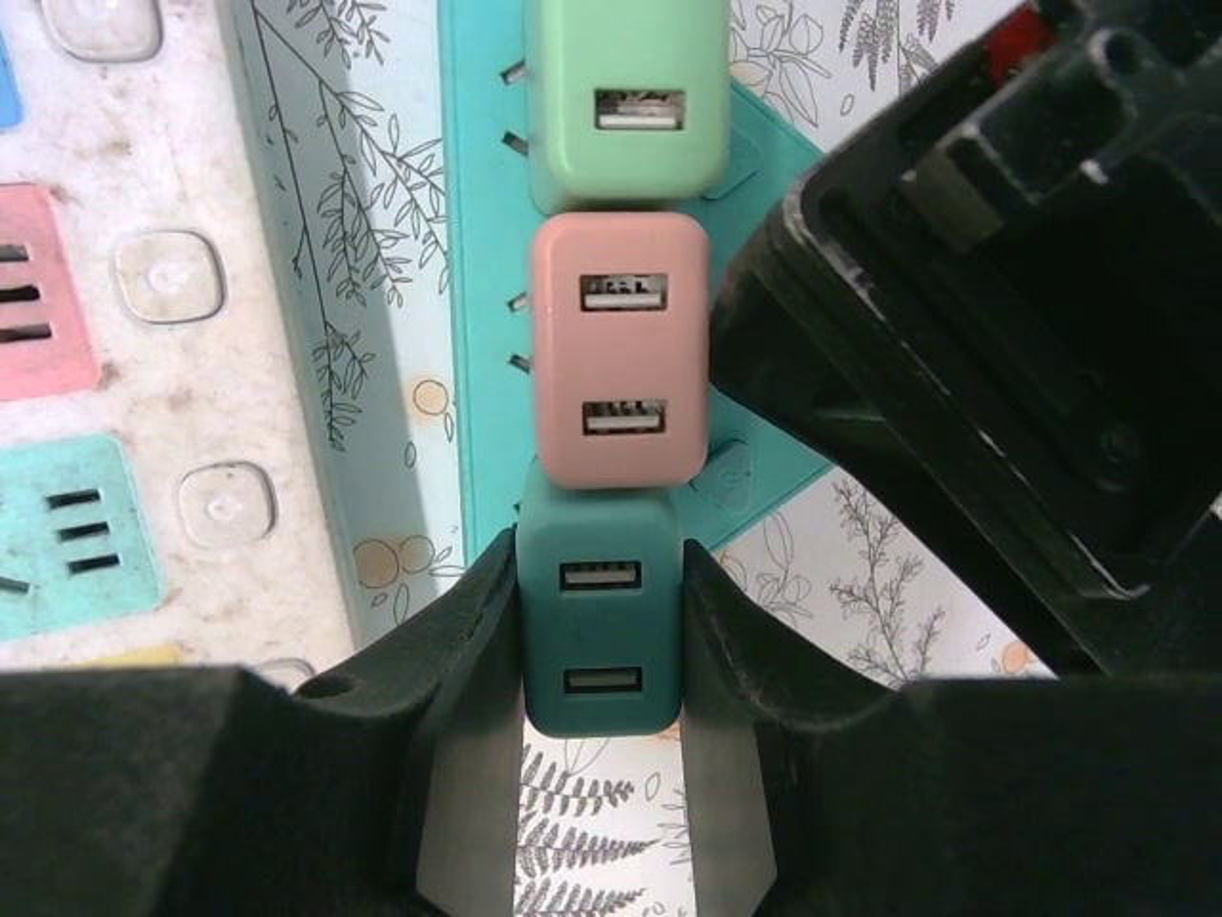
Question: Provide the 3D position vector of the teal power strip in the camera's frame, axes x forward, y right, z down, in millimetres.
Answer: (144, -26, -32)

